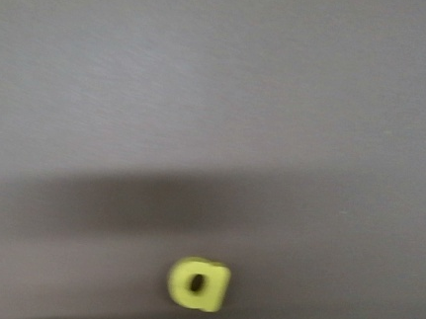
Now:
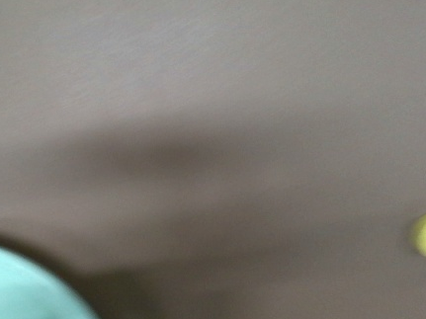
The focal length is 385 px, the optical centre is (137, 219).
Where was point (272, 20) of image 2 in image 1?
[2, 24]
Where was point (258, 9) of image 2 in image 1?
out of view
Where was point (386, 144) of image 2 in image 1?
[132, 178]
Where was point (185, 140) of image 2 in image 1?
out of view
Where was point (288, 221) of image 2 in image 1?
[26, 251]
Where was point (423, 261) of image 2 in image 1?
[178, 315]
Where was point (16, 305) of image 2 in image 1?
out of view
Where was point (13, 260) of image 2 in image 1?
out of view
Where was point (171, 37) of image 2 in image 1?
out of view
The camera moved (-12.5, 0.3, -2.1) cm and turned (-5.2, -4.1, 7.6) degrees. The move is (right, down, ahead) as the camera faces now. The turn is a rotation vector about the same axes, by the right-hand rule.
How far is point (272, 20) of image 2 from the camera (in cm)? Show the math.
Match in image 1: (2, 24)
Lens distortion: small
Without the rotation = (2, 24) rotated by (5.2, 4.1, -7.6) degrees = (-1, 2)
Shift in x = -1 - 272 = -273 px
Pixels from centre = -1 - 137 = -138 px
Depth = (focal length * move right - pixels from centre * move ahead) / shift = (385 * (-12.5) - (-138) * (-2.1)) / (-273) = (-4812.5 - 289.8) / (-273) = -5102.3 / (-273) = 18.7 cm
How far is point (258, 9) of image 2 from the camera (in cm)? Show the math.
Match in image 1: out of view, so can't triangulate
Depth by eye ~ 18.3 cm
